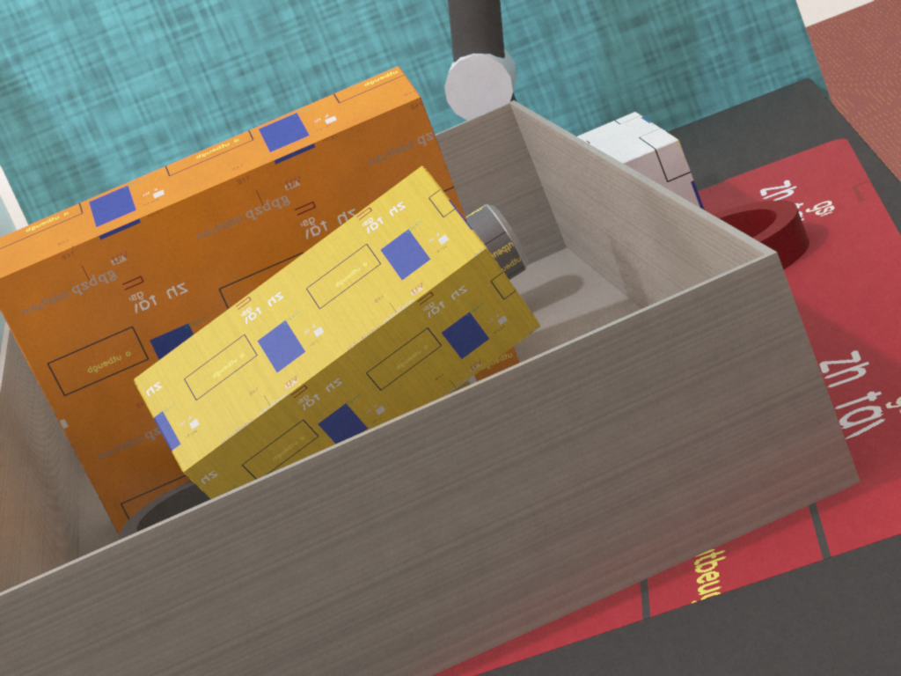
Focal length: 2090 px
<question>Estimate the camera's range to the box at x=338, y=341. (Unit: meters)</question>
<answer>Depth: 1.03 m.</answer>
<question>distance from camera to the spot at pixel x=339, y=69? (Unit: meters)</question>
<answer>About 1.77 m.</answer>
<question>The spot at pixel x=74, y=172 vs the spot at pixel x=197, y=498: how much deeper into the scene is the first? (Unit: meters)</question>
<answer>That's about 0.52 m.</answer>
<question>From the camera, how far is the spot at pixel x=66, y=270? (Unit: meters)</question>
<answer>About 1.23 m.</answer>
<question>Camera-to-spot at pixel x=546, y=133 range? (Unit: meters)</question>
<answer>1.41 m.</answer>
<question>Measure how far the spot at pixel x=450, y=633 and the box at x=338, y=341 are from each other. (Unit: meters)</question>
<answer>Somewhere around 0.16 m.</answer>
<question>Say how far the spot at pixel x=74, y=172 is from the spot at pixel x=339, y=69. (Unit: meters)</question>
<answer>About 0.25 m.</answer>
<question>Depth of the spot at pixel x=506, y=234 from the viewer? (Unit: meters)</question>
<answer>About 1.41 m from the camera.</answer>
